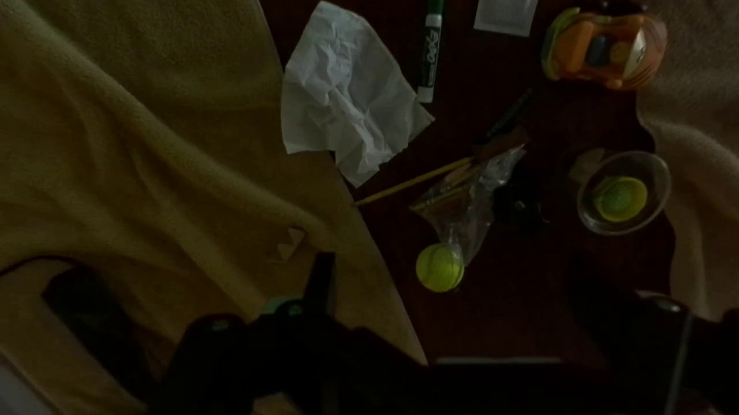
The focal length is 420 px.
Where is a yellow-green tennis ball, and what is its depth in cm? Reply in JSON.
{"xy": [439, 268], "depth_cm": 53.7}
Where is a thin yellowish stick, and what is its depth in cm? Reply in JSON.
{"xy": [413, 181], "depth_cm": 54.4}
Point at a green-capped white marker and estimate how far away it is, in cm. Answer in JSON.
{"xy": [430, 58], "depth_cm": 47.1}
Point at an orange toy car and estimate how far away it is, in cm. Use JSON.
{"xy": [607, 49], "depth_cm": 43.1}
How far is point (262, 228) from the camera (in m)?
0.560
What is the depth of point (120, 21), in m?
0.458
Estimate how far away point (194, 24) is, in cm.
46.1
